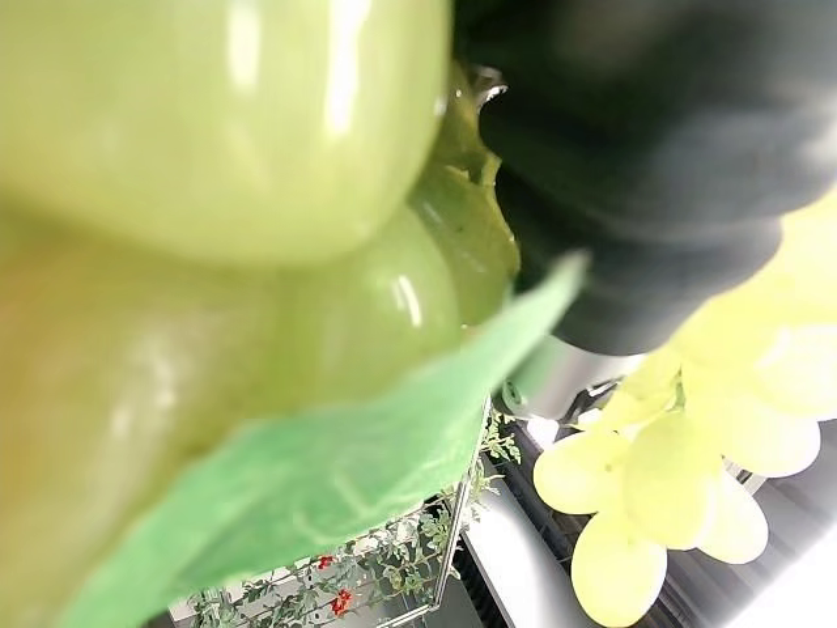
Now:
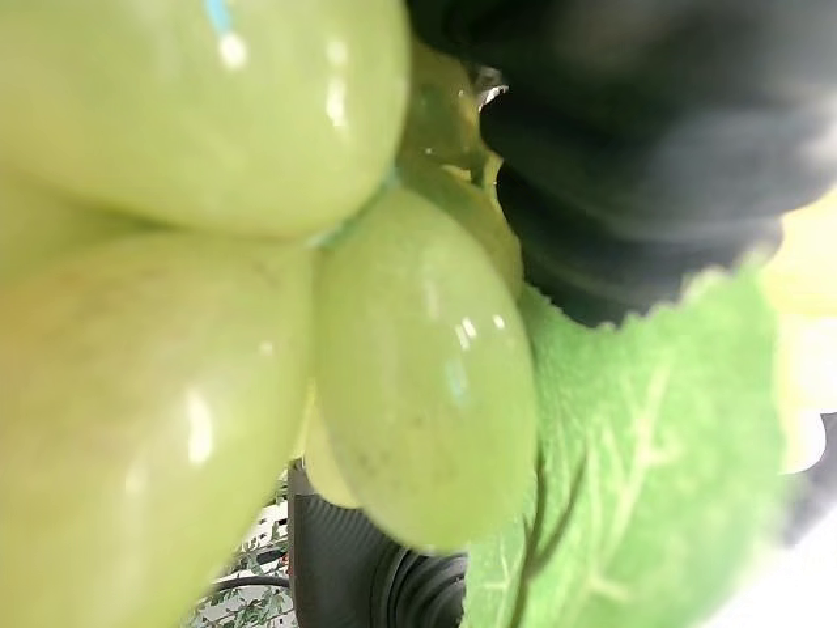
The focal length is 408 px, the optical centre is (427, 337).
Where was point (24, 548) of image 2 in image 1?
out of view
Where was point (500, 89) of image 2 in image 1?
on the gripper
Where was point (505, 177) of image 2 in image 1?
on the gripper
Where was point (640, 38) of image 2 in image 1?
on the gripper
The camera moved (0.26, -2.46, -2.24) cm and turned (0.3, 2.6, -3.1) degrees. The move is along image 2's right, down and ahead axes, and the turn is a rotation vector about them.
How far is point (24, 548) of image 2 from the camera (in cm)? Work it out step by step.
Same point in image 1: out of view, so can't triangulate
Estimated depth ≈ 4.5 cm
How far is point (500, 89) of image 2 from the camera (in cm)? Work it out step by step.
Same point in image 1: it moves with the camera, so can't triangulate
Estimated depth ≈ 6.3 cm
